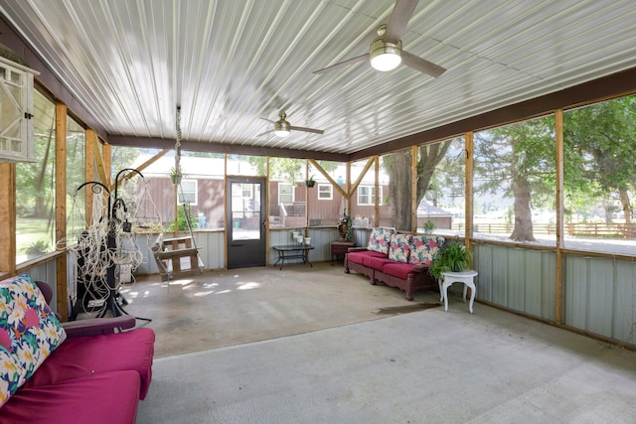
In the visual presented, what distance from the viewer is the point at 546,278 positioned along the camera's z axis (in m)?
3.91

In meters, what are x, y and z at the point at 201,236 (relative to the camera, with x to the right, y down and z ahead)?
(-2.67, 0.57, 6.86)

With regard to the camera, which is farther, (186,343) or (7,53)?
(186,343)

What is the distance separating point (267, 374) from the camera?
2.59 m

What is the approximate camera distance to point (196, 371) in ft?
8.63

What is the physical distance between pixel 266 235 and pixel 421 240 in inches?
148

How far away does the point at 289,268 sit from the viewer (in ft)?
23.4

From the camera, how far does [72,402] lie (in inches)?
58.3

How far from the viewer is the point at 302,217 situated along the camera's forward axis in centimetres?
796

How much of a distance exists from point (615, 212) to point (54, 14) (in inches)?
223

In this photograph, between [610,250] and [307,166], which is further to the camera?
[307,166]

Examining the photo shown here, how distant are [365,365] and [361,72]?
298 centimetres

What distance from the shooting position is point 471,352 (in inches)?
119

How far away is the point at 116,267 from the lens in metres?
4.06

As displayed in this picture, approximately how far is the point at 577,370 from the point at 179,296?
16.7 ft

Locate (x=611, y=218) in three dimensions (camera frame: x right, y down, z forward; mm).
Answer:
(3304, 78, 3377)

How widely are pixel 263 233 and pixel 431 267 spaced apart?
4168 millimetres

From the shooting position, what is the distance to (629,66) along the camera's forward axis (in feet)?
9.98

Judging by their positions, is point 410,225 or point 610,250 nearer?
point 610,250

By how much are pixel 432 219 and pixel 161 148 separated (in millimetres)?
5828

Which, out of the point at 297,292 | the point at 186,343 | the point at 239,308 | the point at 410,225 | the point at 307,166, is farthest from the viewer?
the point at 307,166

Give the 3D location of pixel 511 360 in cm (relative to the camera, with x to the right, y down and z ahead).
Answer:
(184, 142, 285)

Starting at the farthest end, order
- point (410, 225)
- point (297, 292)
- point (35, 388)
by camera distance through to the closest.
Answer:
point (410, 225) → point (297, 292) → point (35, 388)
